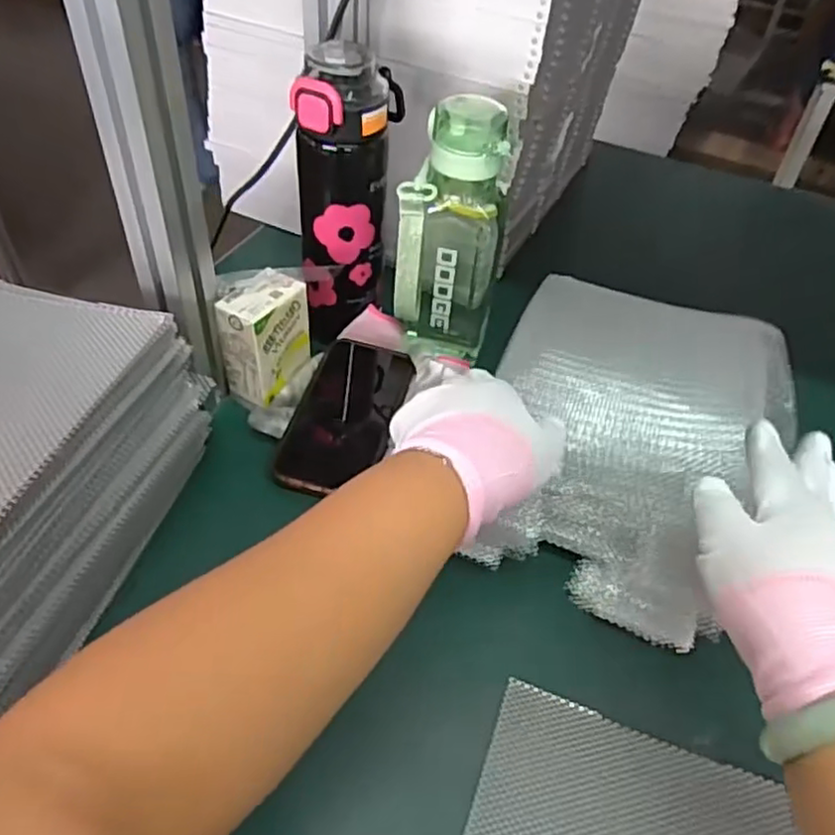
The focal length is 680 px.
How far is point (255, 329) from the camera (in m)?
0.542
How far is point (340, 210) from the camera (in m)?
0.550
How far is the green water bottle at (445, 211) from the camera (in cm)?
58.5
